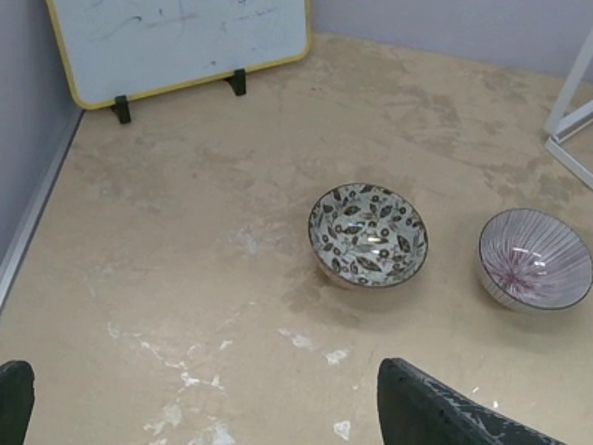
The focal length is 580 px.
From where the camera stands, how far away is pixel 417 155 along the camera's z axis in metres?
0.715

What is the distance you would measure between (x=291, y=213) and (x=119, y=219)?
185mm

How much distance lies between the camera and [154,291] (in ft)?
1.854

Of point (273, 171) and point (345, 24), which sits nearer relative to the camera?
point (273, 171)

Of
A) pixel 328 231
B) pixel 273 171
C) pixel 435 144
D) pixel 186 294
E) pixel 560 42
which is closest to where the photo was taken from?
pixel 186 294

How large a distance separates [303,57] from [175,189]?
0.819ft

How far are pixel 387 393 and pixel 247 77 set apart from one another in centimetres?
65.0

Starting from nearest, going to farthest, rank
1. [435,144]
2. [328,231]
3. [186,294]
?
1. [186,294]
2. [328,231]
3. [435,144]

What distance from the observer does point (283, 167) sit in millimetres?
675

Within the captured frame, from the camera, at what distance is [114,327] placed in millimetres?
538

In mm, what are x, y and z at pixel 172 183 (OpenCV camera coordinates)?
(-137, -42, 640)

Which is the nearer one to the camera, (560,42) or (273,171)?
(273,171)

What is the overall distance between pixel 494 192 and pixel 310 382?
324 mm

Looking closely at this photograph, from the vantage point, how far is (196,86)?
2.371ft

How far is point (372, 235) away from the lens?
0.623 metres

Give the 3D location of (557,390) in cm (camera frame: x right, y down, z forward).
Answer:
(25.2, 16.4, 57.8)

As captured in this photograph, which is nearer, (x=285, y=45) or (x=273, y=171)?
(x=273, y=171)

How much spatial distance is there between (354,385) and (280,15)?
44.0cm

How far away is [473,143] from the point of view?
73.9 centimetres

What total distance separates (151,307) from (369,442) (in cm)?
24.0

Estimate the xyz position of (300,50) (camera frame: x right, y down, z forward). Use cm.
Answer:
(0.2, -21.3, 74.9)

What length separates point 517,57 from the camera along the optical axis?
81.7 centimetres

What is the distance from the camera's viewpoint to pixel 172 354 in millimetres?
533
